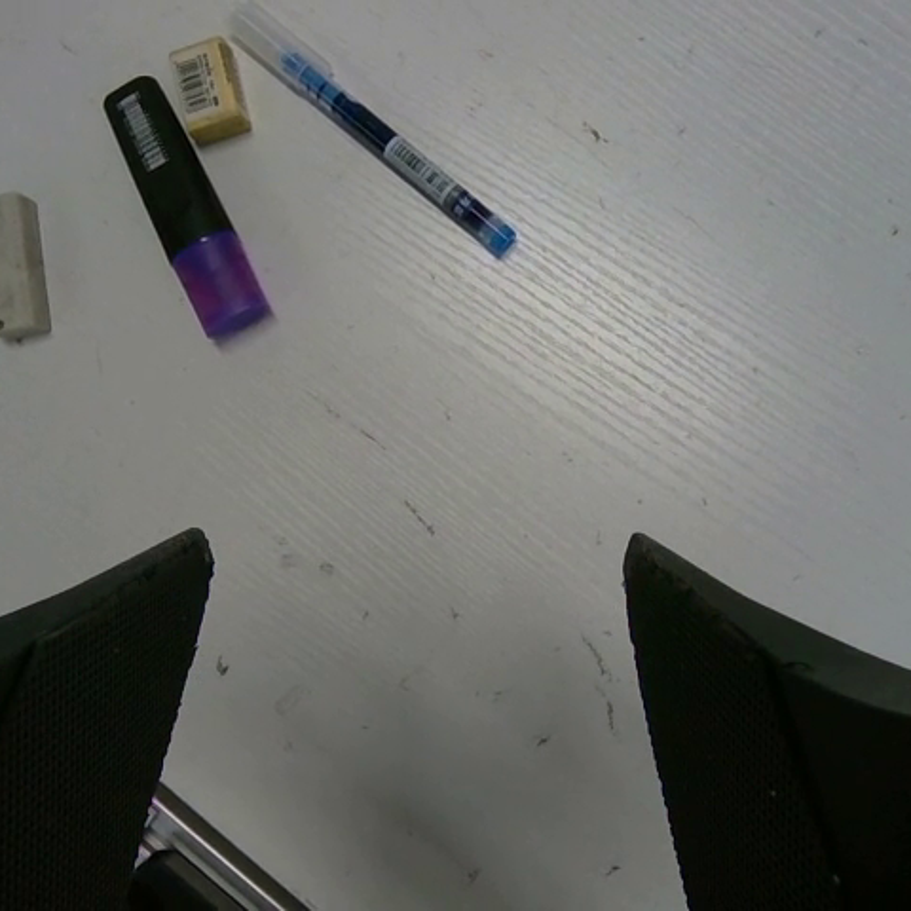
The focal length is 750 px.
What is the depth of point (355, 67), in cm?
28.2
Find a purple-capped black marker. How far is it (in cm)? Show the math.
Location: (204, 247)
Opposite edges: (123, 87), (243, 328)
Apparent span = √((243 − 123)² + (328 − 87)²) = 269 px
True span ≈ 10.5 cm
Distance = focal length × true span / apparent span = 750 × 10.5 / 269 = 29.3 cm
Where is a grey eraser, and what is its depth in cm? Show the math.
Location: (14, 298)
Opposite edges: (3, 194), (20, 339)
Apparent span = √((20 − 3)² + (339 − 194)²) = 146 px
True span ≈ 5.8 cm
Distance = focal length × true span / apparent span = 750 × 5.8 / 146 = 29.8 cm
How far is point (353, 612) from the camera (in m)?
0.277
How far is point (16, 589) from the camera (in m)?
0.295
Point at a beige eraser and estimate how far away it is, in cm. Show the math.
Location: (204, 67)
Opposite edges: (198, 45), (221, 139)
Apparent span = √((221 − 198)² + (139 − 45)²) = 97 px
True span ≈ 3.5 cm
Distance = focal length × true span / apparent span = 750 × 3.5 / 97 = 27.1 cm
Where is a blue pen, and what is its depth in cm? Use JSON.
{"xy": [266, 38], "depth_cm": 28.4}
